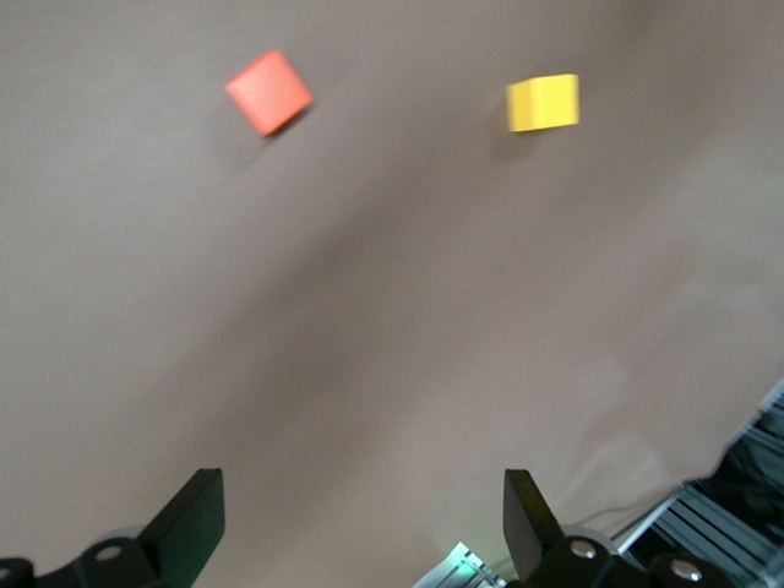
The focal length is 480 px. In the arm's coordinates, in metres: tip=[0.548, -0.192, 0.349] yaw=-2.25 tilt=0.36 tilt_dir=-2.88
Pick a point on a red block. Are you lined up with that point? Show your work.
Red block: pixel (267, 91)
Going straight down, the gripper lands at: (284, 266)
Error right in the picture ≈ -0.004 m
Error up in the picture ≈ 0.161 m
Picture right, in the arm's axes = (cos(yaw), sin(yaw)) = (cos(-2.25), sin(-2.25)) = (-0.628, -0.778)
Picture up, in the arm's axes = (-sin(yaw), cos(yaw)) = (0.778, -0.628)
Move = error right · picture right + error up · picture up = -0.004 · (-0.628, -0.778) + 0.161 · (0.778, -0.628) = (0.128, -0.098) m
Target = tip + move = (0.548, -0.192) + (0.128, -0.098) = (0.676, -0.290) m
Distance to move = √(0.128² + (-0.098)²) = 0.161 m
Lined up (within 0.02 m)? 0.161 ≥ 0.02, so no
